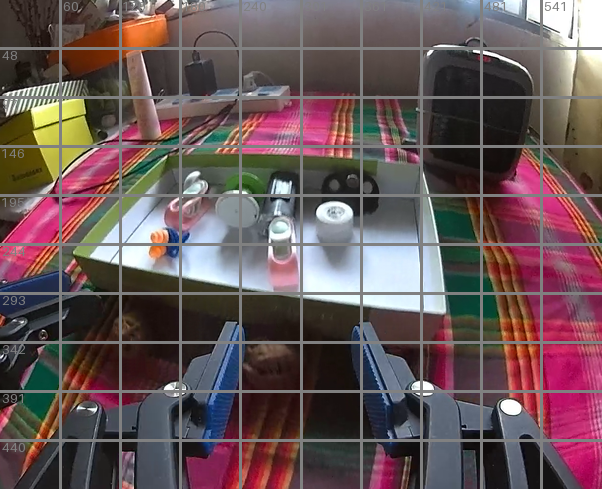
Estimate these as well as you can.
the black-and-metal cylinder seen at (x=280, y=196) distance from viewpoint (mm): 229
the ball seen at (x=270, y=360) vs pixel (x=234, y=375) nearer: pixel (x=234, y=375)
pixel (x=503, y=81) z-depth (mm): 207
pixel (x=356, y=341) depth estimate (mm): 108
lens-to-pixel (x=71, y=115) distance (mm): 390
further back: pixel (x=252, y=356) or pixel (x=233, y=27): pixel (x=233, y=27)
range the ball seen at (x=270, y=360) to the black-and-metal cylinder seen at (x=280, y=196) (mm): 131
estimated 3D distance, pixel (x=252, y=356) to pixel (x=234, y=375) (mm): 42
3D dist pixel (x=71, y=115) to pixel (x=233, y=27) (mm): 376
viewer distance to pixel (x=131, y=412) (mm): 67
